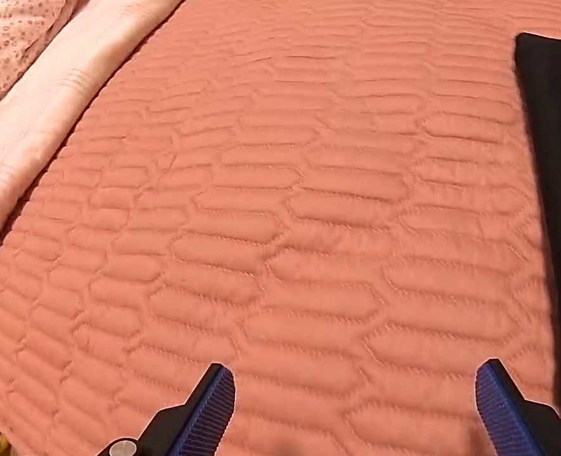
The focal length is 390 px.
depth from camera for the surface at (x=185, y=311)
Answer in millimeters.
around 192mm

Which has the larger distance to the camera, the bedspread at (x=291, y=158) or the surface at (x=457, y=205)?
the bedspread at (x=291, y=158)

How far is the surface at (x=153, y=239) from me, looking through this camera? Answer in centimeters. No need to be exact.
around 23cm

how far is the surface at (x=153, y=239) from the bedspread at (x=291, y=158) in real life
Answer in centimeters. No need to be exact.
around 9cm

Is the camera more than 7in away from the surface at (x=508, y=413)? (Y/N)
N

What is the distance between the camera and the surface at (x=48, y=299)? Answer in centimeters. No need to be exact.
around 23cm

